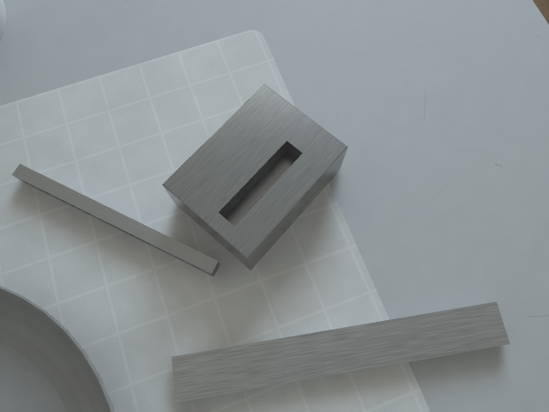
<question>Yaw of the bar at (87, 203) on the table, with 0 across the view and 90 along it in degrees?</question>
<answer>26</answer>
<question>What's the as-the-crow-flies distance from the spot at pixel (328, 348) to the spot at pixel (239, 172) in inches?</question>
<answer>5</answer>
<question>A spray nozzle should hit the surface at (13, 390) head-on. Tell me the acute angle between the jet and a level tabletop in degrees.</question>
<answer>90</answer>
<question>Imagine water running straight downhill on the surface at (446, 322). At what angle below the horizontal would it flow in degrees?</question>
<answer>0</answer>
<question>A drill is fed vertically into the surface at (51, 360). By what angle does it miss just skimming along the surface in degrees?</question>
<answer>67</answer>
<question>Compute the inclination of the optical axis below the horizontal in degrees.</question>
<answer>71</answer>
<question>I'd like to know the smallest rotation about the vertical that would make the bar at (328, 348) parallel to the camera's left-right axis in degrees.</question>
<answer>9</answer>
